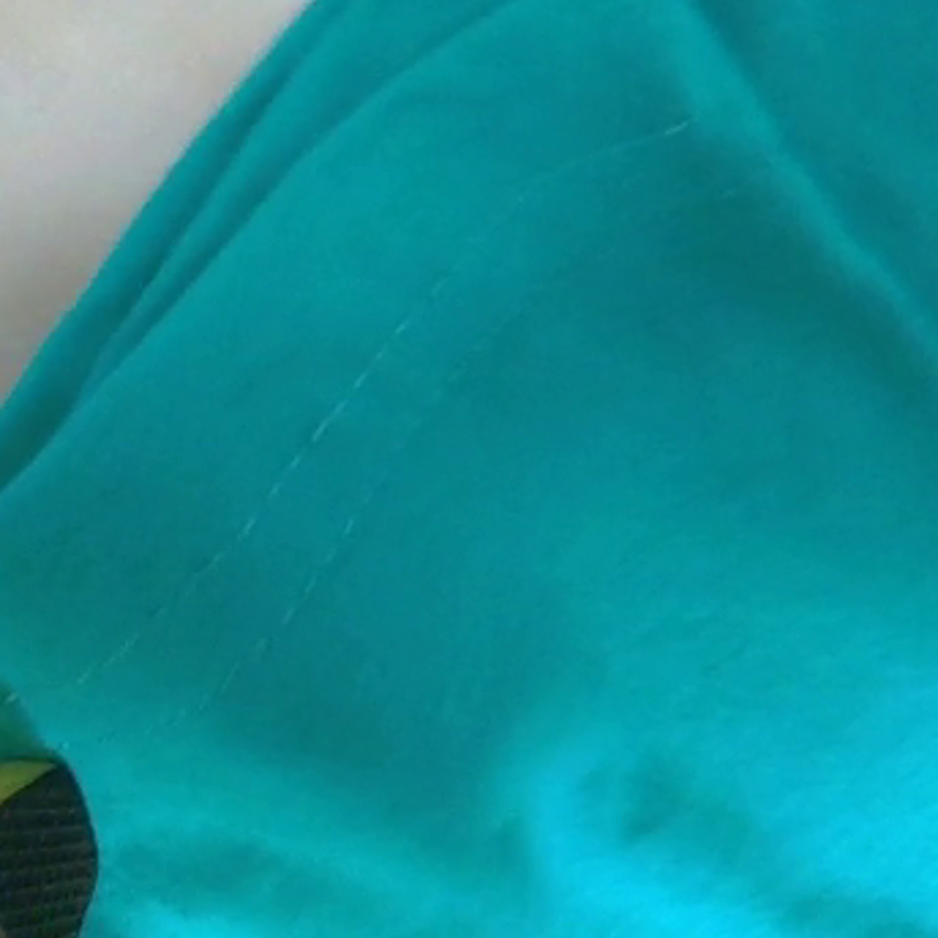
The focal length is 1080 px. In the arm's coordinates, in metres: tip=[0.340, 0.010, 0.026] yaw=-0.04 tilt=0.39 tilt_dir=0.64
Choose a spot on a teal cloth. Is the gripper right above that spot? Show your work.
Teal cloth: at (650, 505)
Spot straight below the gripper: (569, 743)
Error right in the image ≈ 0.008 m
Error up in the image ≈ 0.024 m
Image right, in the arm's axes = (cos(yaw), sin(yaw)) = (cos(-0.04), sin(-0.04)) = (0.999, -0.040)
Image up, in the arm's axes = (-sin(yaw), cos(yaw)) = (0.040, 0.999)
Move = error right · image right + error up · image up = 0.008 · (0.999, -0.040) + 0.024 · (0.040, 0.999) = (0.009, 0.024) m
Goal = tip + move = (0.340, 0.010) + (0.009, 0.024) = (0.349, 0.034) m
Distance to move = √(0.009² + 0.024²) = 0.026 m
Lined up (within 0.02 m)? 0.026 ≥ 0.02, so no
